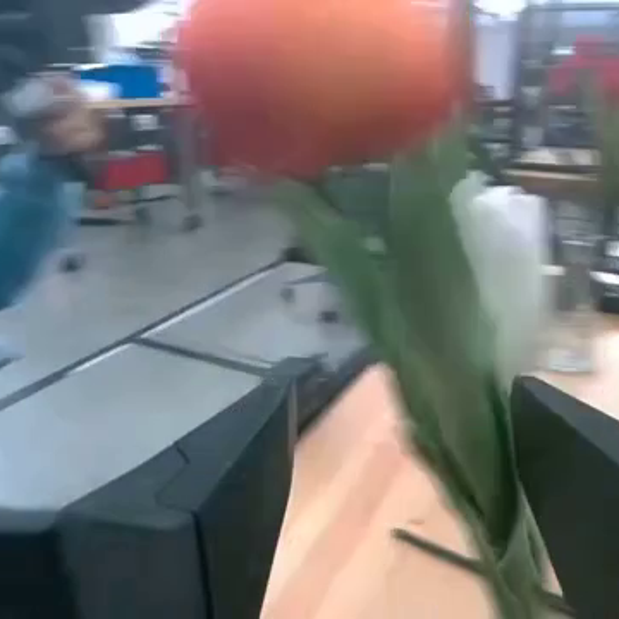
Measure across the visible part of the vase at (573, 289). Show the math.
Physical size ≈ 15.0 cm
Edges: (570, 372), (576, 235)
Size in pixels = √((576 - 570)² + (372 - 235)²) = 137 px
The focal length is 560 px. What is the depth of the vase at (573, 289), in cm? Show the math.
Distance = focal length · physical size / size in pixels = 560 · 15.0 / 137 = 61.3 cm
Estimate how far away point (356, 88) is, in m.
0.097
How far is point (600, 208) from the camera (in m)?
0.550
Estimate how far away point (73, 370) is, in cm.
214.9
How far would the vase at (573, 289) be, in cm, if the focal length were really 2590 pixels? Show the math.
Distance = focal length · physical size / size in pixels = 2590 · 15.0 / 137 = 283.6 cm
